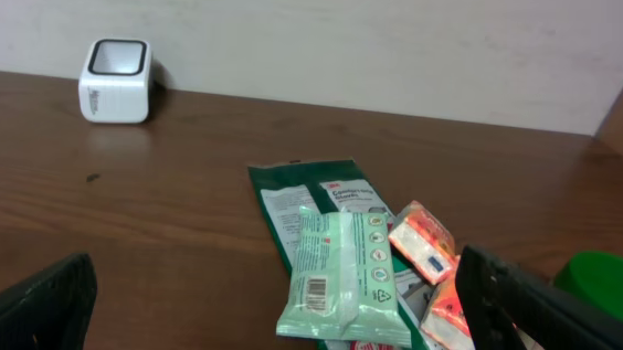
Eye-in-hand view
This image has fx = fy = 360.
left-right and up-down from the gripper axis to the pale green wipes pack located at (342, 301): Right 5 cm, down 12 cm.
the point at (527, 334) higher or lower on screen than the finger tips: Lower.
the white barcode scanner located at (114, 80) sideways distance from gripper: Left 21 cm.
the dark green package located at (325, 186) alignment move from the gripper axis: Right 6 cm, down 13 cm.
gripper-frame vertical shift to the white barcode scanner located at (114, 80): Down 4 cm.
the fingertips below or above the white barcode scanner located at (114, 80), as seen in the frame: Below.
